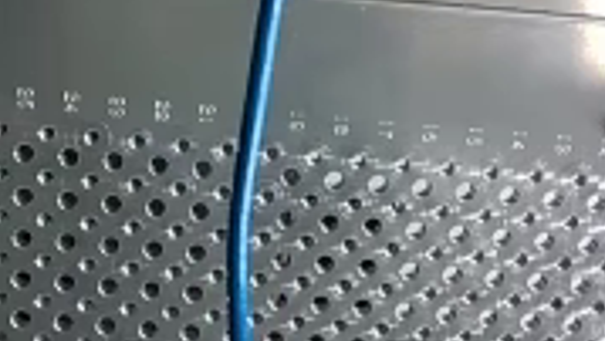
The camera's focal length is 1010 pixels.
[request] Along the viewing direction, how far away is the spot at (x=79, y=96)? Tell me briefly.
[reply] 45 centimeters from the camera.
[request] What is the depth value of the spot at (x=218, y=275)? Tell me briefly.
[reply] 48 centimeters.
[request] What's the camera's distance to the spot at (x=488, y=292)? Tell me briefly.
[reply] About 48 centimeters.
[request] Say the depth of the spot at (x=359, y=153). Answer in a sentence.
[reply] I'd say 46 centimeters.
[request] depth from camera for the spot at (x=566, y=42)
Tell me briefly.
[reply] Close to 46 centimeters.
